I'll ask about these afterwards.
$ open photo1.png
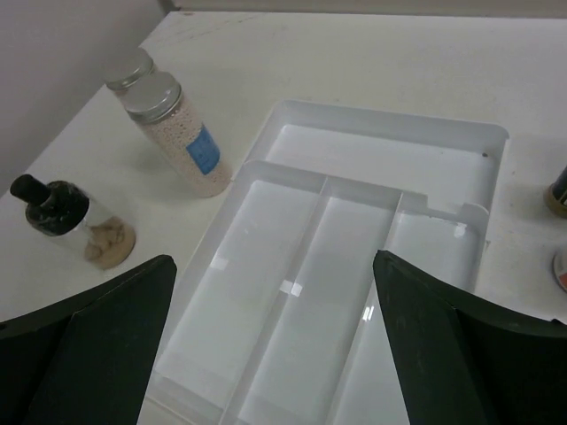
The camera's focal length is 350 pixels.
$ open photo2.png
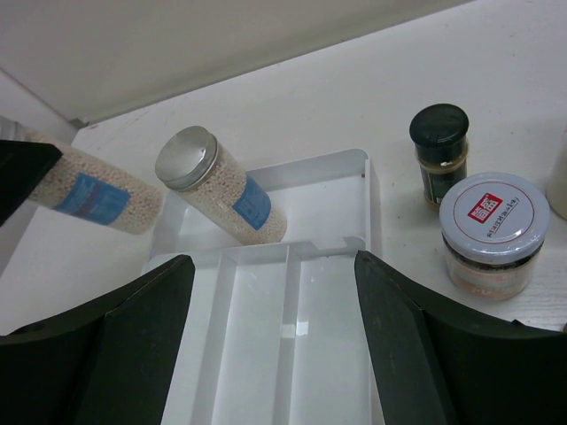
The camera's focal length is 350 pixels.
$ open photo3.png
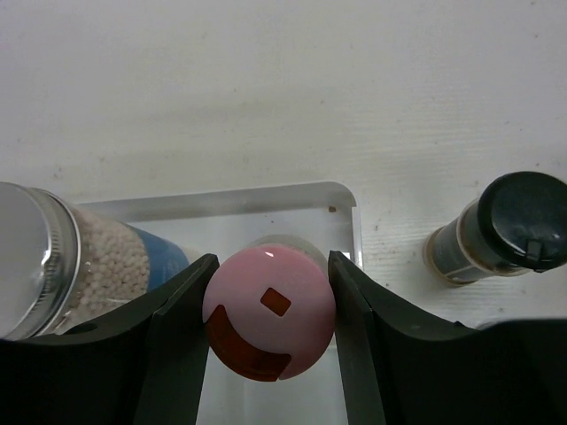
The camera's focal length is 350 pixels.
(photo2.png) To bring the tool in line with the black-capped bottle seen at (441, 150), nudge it right.
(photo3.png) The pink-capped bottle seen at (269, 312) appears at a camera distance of 4 inches.
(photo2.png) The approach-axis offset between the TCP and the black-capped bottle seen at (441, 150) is 5 inches.
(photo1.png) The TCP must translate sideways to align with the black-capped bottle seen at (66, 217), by 9 inches to the left.
